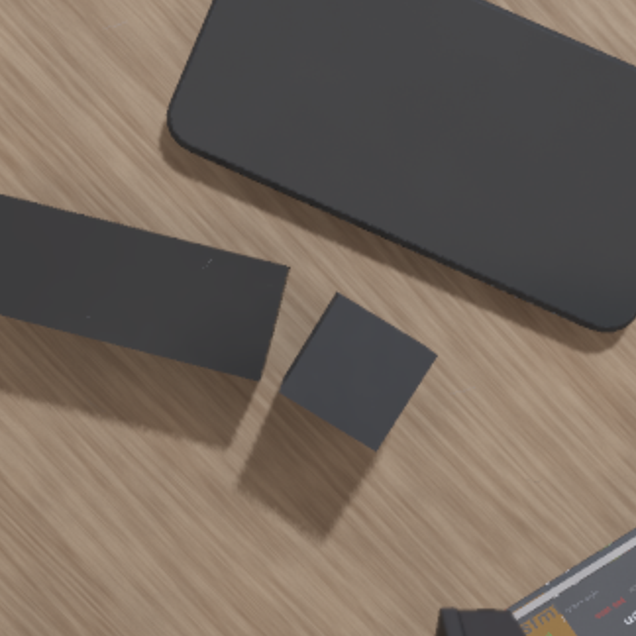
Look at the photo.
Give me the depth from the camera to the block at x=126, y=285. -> Roughly 266 mm.
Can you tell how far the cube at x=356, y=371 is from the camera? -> Roughly 259 mm.
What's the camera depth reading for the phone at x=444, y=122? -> Roughly 278 mm.
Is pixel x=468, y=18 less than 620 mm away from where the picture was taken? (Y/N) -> Y.
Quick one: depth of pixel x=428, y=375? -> Roughly 291 mm.
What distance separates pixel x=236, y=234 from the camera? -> Roughly 288 mm.
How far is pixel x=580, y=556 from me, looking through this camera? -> Roughly 295 mm.
